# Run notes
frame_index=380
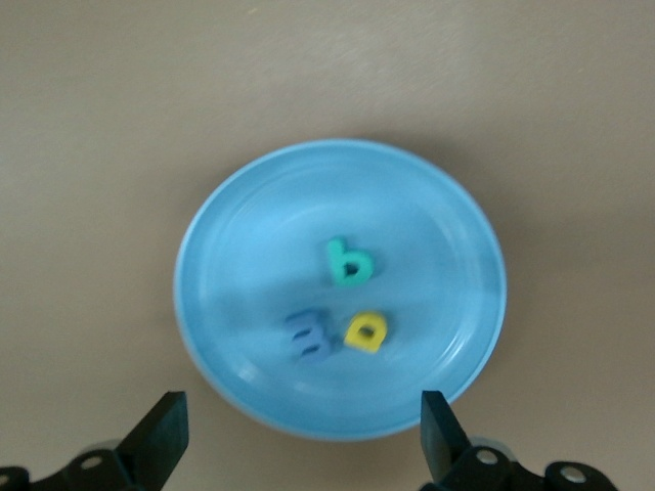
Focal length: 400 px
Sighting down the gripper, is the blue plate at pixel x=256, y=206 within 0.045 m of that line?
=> Nope.
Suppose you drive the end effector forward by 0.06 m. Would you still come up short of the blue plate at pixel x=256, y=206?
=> Yep.
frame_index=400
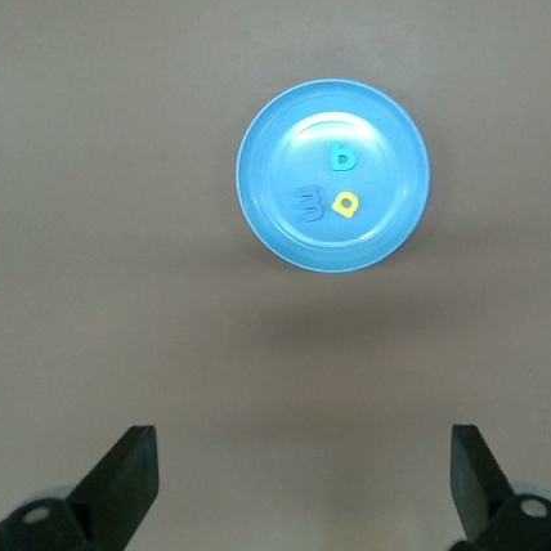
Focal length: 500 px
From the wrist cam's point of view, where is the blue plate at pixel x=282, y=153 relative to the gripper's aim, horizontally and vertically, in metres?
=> Left: 0.048 m, then up: 0.128 m.
